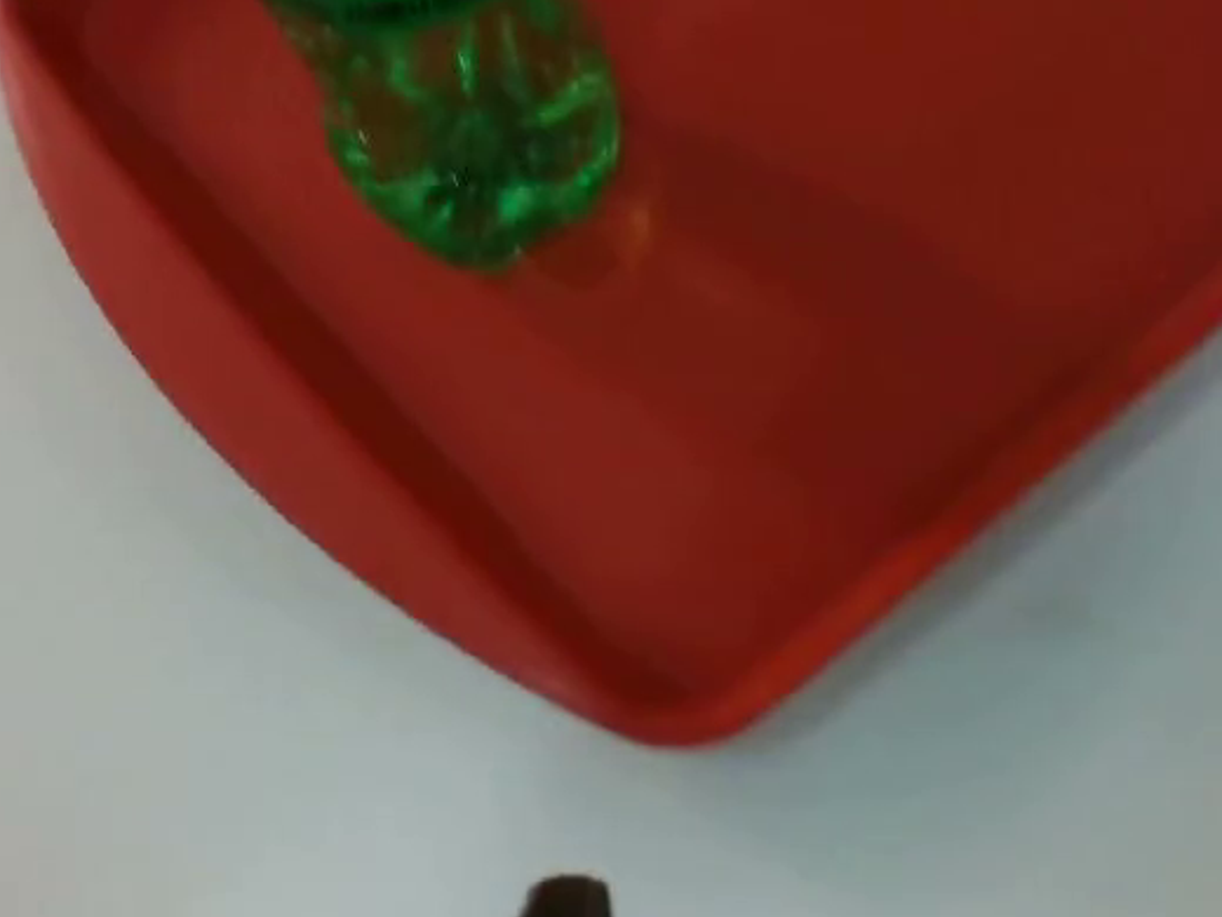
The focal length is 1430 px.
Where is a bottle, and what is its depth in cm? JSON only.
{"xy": [475, 130], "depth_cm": 29.3}
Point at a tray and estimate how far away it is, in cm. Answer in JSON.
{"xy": [917, 224], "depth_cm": 32.3}
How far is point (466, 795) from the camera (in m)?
0.302
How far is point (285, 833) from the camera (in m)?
0.303
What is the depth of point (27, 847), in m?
0.308
